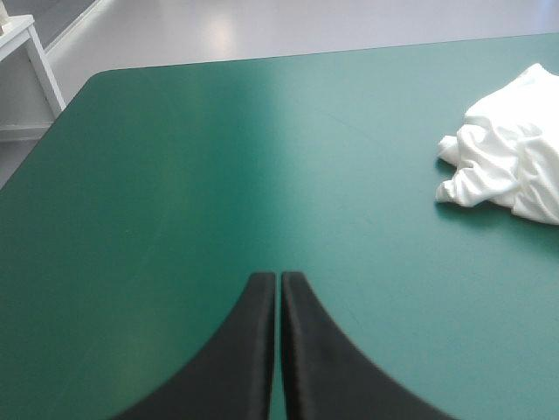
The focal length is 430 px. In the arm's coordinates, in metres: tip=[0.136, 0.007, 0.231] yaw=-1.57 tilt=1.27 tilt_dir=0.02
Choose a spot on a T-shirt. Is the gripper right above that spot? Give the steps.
T-shirt: at (507, 171)
Going straight down, the gripper lands: below the picture
Offset right in the picture ≈ 0.192 m
Offset up in the picture ≈ 0.231 m
Picture right, in the arm's axes = (cos(yaw), sin(yaw)) = (cos(-1.57), sin(-1.57)) = (0.001, -1.000)
Picture up, in the arm's axes = (-sin(yaw), cos(yaw)) = (1.000, 0.001)
Move = offset right × picture right + offset up × picture up = 0.192 × (0.001, -1.000) + 0.231 × (1.000, 0.001) = (0.231, -0.192) m
Goal = tip + move = (0.136, 0.007) + (0.231, -0.192) = (0.367, -0.185) m
Length of the move = √(0.231² + (-0.192)²) = 0.300 m
Lined up (within 0.02 m)? 0.300 ≥ 0.02, so no
